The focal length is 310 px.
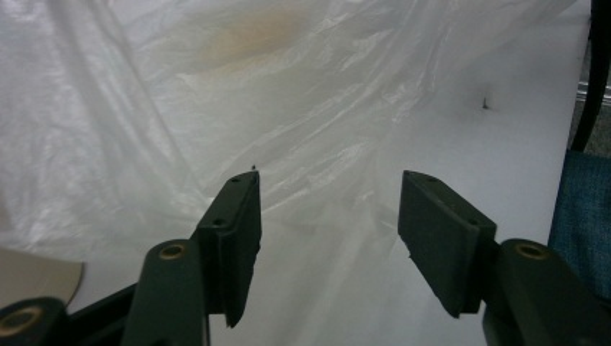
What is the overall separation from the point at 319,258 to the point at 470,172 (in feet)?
0.328

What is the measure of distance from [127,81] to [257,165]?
16.4 cm

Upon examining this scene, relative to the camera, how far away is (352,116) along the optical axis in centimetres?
21.8

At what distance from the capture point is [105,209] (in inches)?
8.45

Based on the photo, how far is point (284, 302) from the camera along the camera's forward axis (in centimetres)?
16.1

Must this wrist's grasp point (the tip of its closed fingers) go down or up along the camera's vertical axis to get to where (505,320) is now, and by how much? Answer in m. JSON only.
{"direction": "down", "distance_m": 0.023}

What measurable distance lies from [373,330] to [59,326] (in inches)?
5.00

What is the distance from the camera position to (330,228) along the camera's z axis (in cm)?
17.8

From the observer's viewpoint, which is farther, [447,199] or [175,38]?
[175,38]

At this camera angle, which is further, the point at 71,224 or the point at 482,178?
the point at 71,224

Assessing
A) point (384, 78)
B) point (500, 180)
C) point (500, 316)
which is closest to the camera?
point (500, 316)

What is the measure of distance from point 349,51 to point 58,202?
0.817 feet

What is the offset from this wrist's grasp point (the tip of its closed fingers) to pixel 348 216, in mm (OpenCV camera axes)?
(15, 17, 66)

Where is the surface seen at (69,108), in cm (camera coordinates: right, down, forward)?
(-21.3, -5.9, 28.1)

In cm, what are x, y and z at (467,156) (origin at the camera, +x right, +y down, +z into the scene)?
(9.7, -1.0, 18.5)

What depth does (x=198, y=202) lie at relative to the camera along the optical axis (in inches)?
8.00

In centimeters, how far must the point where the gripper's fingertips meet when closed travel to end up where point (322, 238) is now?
6.8

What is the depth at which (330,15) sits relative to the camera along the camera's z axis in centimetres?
28.8

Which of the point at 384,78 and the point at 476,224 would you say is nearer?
the point at 476,224

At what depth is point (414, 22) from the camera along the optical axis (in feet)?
0.852

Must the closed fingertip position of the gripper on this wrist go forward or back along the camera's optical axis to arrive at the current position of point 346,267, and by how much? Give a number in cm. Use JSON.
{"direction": "forward", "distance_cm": 5.1}

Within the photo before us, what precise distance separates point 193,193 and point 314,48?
0.513 ft

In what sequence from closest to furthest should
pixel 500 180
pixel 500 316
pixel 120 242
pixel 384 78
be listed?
pixel 500 316 → pixel 500 180 → pixel 120 242 → pixel 384 78

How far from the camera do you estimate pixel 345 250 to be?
0.170m

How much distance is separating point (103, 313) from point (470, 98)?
0.733 ft

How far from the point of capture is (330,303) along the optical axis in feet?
0.512

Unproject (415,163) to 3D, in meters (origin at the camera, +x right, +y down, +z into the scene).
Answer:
(0.067, -0.006, 0.190)
